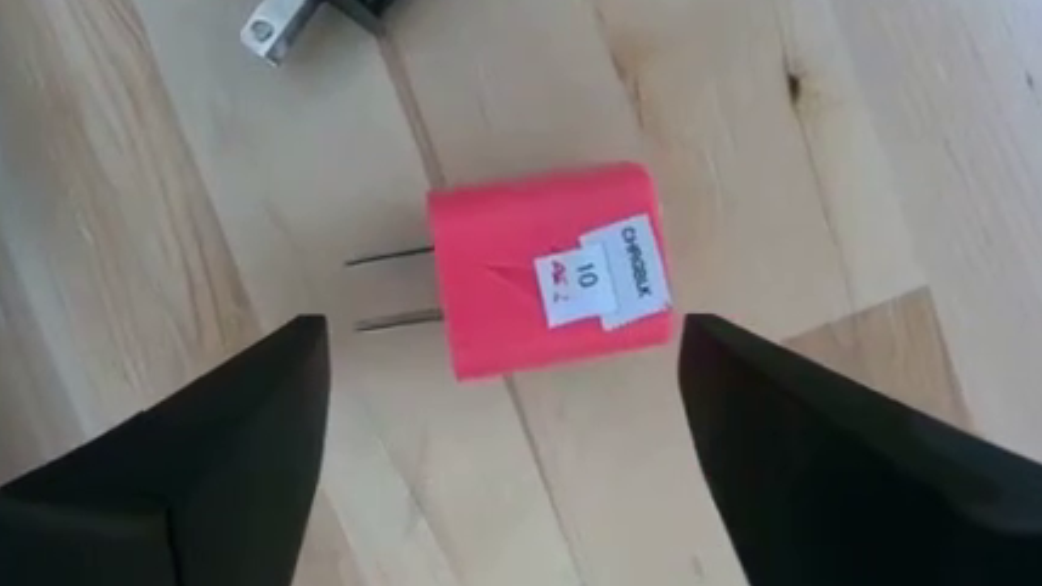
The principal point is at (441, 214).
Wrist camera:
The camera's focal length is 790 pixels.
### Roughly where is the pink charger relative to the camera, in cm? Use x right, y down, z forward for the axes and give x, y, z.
(1.9, 1.3, 13.1)

